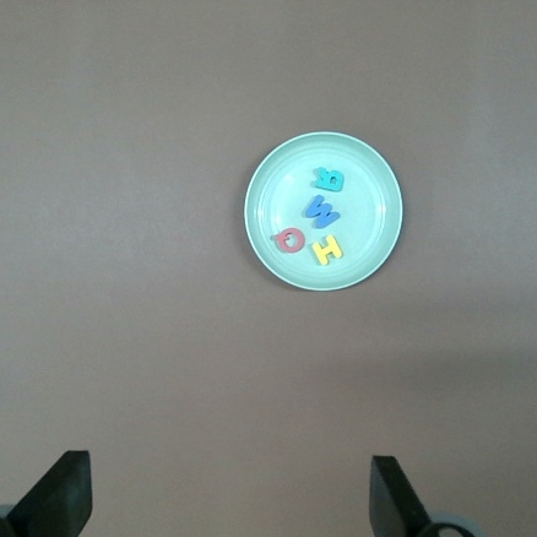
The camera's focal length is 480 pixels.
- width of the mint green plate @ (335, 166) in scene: 20 cm.
